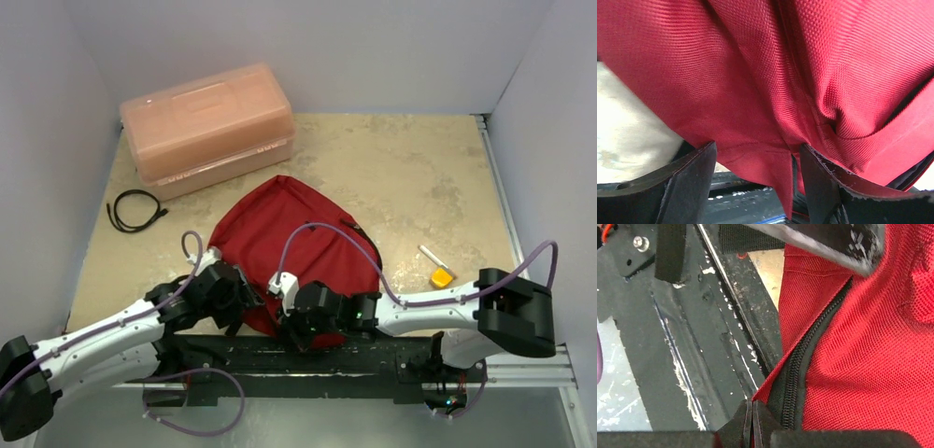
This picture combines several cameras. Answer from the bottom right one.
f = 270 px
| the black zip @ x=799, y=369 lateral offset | 27 mm to the right. |
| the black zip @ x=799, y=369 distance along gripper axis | 16 mm. |
